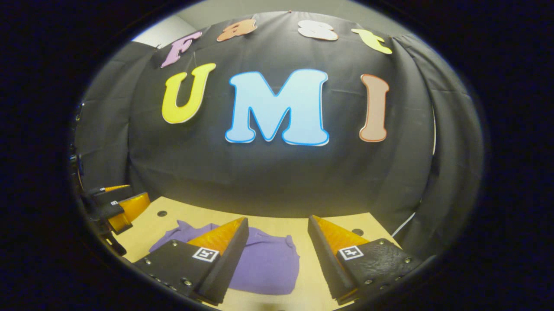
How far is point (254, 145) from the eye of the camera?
1.480 feet

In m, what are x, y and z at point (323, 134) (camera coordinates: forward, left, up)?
(0.413, -0.142, 0.088)

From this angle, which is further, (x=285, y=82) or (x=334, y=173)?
(x=334, y=173)

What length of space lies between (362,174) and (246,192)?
1.492 ft

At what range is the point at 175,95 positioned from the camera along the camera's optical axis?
42.9 centimetres

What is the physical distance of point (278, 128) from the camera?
426 millimetres

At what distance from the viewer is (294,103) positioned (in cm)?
40.1

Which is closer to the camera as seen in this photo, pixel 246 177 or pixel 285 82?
pixel 285 82

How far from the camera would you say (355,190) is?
1.581 feet

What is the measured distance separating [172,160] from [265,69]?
1.849ft

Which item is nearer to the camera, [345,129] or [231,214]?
[345,129]

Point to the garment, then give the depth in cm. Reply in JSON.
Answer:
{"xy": [268, 263], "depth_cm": 26.7}

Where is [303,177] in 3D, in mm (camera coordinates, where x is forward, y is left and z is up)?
(468, -89, -72)

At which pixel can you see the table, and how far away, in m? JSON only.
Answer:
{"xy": [303, 228], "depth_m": 0.454}

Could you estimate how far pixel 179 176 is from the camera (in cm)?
49.7

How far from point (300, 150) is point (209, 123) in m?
0.339

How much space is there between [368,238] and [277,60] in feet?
2.641

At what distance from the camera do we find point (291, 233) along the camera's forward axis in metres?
0.426

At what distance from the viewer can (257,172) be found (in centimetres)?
47.3
